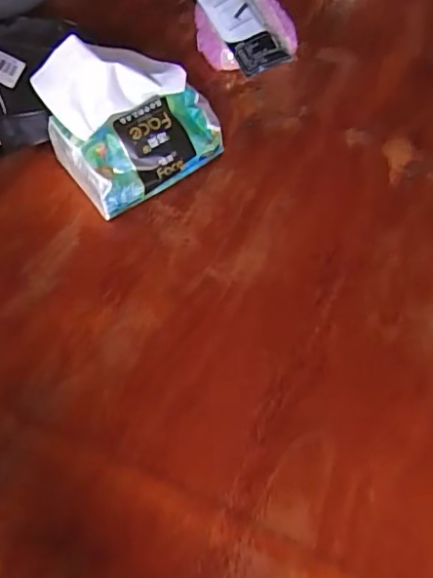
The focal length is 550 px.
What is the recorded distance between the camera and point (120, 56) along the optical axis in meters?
0.478

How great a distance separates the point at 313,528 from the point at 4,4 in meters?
0.617

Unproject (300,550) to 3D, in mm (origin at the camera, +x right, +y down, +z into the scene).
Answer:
(55, 171, 373)

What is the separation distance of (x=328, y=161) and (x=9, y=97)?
12.38 inches

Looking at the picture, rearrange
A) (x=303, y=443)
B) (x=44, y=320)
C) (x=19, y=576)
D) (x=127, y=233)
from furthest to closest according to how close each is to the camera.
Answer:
(x=127, y=233), (x=44, y=320), (x=303, y=443), (x=19, y=576)

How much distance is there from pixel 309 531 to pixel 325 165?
0.331m

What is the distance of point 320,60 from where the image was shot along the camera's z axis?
0.618m

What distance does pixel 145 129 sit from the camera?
48.4 centimetres

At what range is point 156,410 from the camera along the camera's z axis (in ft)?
1.362

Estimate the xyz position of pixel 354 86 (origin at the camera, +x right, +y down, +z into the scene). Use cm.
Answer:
(15.1, -22.2, 59.4)

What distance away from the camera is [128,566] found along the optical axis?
1.207 feet

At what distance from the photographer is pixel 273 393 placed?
1.386 ft

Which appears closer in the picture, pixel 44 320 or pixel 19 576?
pixel 19 576

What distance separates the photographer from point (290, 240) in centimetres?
49.4

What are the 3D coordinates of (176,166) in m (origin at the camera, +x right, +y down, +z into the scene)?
(-0.037, -0.112, 0.501)

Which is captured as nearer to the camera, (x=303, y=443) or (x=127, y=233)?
(x=303, y=443)

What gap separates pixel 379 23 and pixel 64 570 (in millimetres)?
639

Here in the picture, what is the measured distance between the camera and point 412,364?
17.02 inches

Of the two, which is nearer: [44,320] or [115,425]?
[115,425]

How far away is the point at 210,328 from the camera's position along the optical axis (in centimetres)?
44.8

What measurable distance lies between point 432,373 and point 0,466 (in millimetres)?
325

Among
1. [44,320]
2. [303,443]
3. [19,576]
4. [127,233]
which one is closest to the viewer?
[19,576]

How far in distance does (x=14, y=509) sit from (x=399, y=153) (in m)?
0.458
